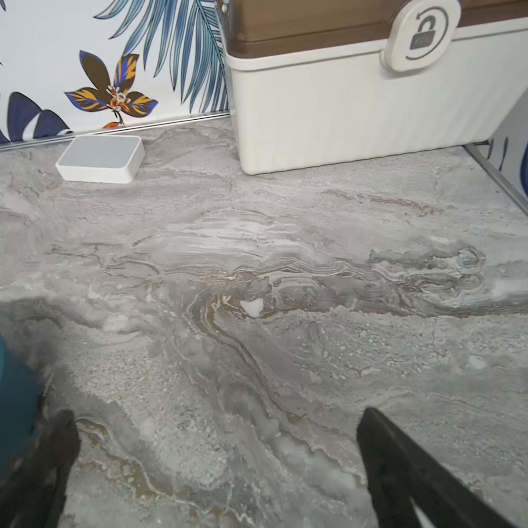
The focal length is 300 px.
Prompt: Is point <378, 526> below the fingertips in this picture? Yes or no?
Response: Yes.

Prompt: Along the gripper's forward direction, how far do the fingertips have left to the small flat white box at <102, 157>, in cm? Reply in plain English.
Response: The small flat white box at <102, 157> lies ahead of the gripper tips, along the gripper axis, by 35.3 centimetres.

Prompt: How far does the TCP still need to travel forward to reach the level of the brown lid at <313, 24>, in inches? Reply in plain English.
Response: In the gripper's forward direction, the gap from the tips to the brown lid at <313, 24> measures 9.9 inches.

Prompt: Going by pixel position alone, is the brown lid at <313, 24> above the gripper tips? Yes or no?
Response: Yes.

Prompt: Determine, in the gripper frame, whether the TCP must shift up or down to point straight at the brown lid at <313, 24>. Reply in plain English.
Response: For pointing at the brown lid at <313, 24>, the required vertical shift in the gripper's own frame is up.

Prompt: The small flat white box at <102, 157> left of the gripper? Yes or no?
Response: Yes.

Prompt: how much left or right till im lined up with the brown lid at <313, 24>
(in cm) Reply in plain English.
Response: The TCP must translate sideways to align with the brown lid at <313, 24>, by 7.8 centimetres right.

